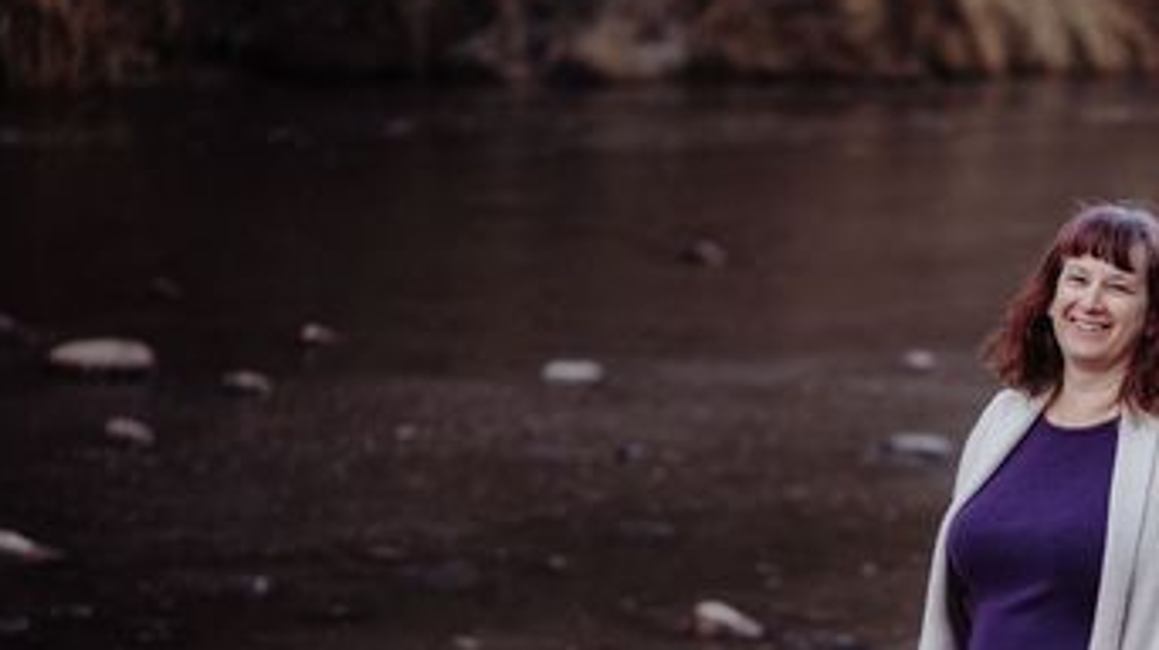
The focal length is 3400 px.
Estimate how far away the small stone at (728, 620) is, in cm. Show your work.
Endpoints: (691, 615), (762, 623)
Real size ≈ 20.4 cm
Size in pixels = √((762 − 691)² + (623 − 615)²) = 71 px
Depth = focal length × real size ÷ size in pixels = 3400 × 20.4 ÷ 71 = 976.9 cm
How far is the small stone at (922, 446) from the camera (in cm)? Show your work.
Endpoints: (883, 441), (954, 449)
Real size ≈ 26.1 cm
Size in pixels = √((954 − 883)² + (449 − 441)²) = 71 px
Depth = focal length × real size ÷ size in pixels = 3400 × 26.1 ÷ 71 = 1249.9 cm
